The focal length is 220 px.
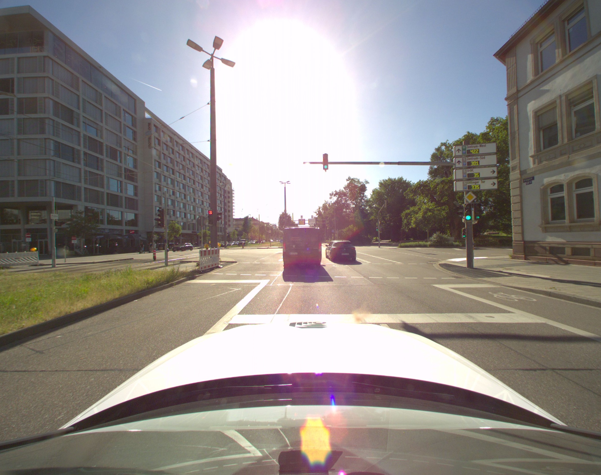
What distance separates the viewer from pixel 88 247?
3795 cm

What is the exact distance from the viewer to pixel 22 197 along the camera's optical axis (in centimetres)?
3395

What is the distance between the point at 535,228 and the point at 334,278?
11.5 meters

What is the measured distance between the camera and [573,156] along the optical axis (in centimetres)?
996

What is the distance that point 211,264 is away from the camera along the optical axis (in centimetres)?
1137

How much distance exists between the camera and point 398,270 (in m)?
10.6

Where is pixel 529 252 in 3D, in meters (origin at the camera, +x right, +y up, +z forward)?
(12.09, -0.85, 12.08)

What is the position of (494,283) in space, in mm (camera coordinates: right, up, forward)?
(6399, -1571, 7569)

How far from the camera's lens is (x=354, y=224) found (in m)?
51.3

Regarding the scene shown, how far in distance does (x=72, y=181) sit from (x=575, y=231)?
191ft

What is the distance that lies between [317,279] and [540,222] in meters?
12.3

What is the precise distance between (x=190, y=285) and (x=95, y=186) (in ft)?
161

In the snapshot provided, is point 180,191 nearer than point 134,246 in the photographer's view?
No

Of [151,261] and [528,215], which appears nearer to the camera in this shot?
[528,215]

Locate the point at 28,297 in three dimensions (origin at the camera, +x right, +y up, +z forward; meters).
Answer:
(-7.01, -1.53, 5.70)

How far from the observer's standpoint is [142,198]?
2077 inches

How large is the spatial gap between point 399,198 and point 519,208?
1963 inches

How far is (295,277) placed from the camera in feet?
30.1

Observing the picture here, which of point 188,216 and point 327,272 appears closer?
point 327,272

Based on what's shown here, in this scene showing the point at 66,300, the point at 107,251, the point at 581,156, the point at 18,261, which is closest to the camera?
the point at 66,300

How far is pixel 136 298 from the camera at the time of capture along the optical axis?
6.00m

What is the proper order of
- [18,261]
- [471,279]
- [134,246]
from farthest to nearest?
[134,246], [18,261], [471,279]

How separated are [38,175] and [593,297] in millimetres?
55968
